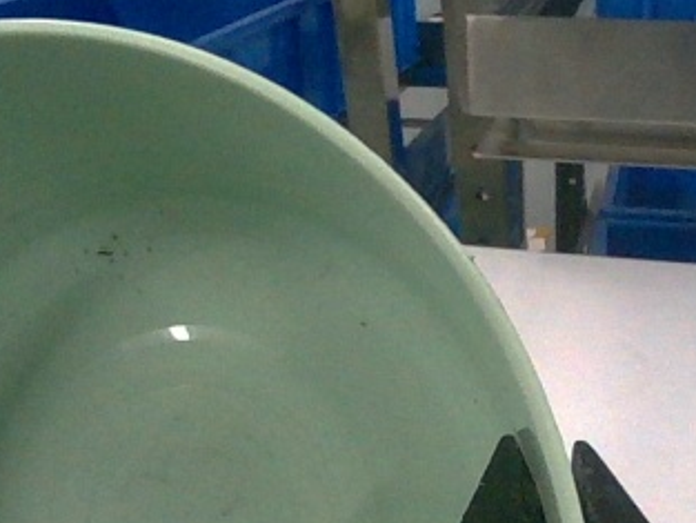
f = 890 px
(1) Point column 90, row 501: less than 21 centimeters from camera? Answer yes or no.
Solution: yes
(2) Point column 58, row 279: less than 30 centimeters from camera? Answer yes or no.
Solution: yes
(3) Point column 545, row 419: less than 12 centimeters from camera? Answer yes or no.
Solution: yes
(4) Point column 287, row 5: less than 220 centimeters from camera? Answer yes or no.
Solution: yes
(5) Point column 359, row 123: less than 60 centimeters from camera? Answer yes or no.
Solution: no
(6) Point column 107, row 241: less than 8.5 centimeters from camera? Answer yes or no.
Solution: no
